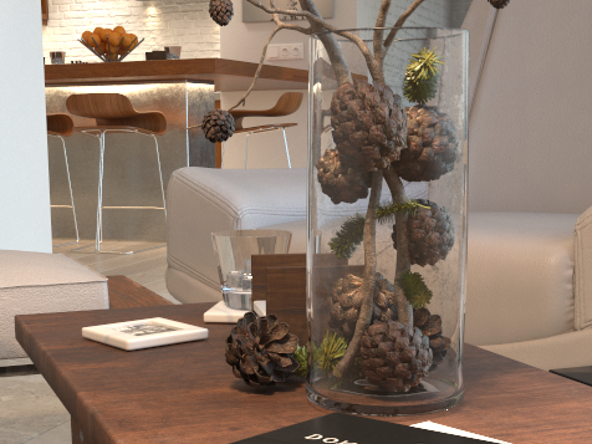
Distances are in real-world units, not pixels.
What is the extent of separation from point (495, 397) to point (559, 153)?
1537 millimetres

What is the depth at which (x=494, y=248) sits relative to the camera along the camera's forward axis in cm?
168

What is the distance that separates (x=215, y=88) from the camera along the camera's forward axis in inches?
285

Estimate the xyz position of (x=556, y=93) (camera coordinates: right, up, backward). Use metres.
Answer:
(0.54, 0.26, -2.35)

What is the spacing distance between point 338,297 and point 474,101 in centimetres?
173

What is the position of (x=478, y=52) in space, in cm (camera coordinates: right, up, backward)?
(40, 37, -248)

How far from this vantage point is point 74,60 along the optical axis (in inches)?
443

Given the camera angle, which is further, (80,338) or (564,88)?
(564,88)

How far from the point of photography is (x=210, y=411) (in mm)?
813

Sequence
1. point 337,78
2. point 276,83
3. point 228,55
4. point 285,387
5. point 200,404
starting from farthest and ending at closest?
point 228,55 → point 276,83 → point 285,387 → point 200,404 → point 337,78

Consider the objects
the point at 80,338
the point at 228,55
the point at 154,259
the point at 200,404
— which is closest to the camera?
the point at 200,404

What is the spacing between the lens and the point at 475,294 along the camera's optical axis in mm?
1683

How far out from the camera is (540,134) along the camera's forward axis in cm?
235

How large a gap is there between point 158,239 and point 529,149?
3648 millimetres

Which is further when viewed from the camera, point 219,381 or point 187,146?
point 187,146

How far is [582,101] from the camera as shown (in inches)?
91.0

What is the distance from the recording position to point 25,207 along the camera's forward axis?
3.92 meters

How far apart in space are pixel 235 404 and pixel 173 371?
5.3 inches

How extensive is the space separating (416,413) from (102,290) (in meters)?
0.74

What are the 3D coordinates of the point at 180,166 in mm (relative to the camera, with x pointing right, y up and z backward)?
(-604, 288, -5703)

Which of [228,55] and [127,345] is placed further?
[228,55]

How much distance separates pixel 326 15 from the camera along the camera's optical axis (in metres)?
7.53

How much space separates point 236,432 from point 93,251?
4.62 metres
